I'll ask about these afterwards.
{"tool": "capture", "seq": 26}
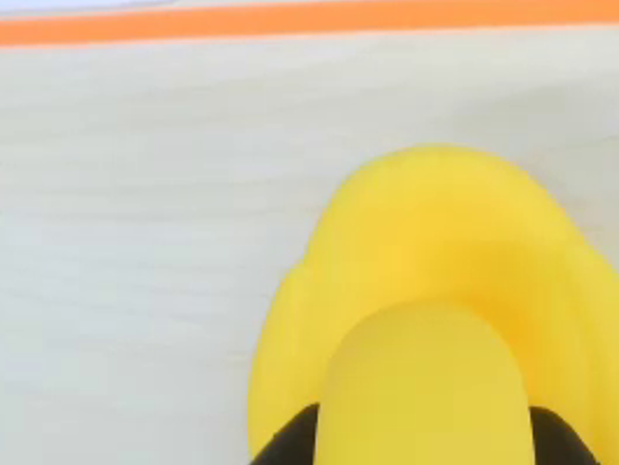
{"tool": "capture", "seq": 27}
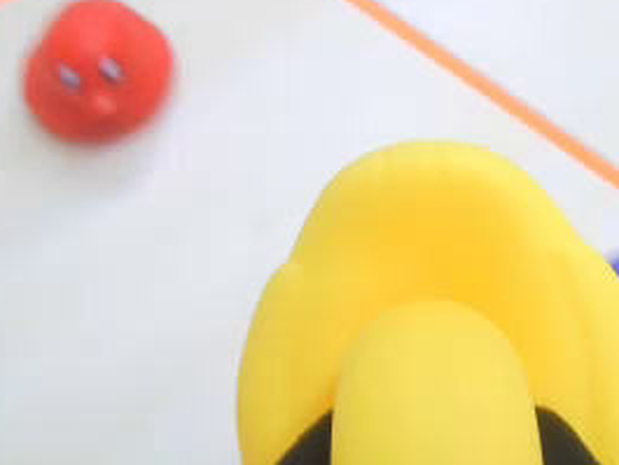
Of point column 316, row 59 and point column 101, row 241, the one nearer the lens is point column 101, row 241.
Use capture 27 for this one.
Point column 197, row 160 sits 272 mm from the camera.
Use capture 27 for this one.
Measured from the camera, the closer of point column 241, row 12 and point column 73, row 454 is point column 73, row 454.
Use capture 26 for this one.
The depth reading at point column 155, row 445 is 169 mm.
